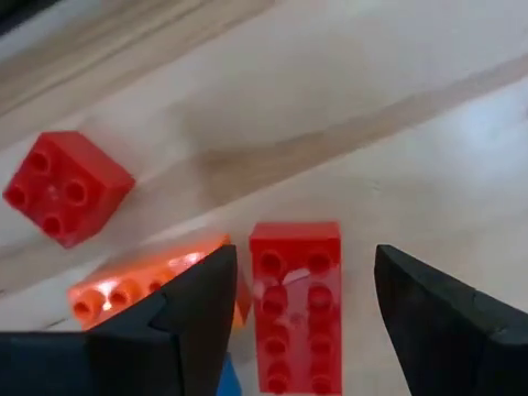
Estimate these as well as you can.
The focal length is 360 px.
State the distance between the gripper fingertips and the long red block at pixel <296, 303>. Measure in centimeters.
About 1.6cm.

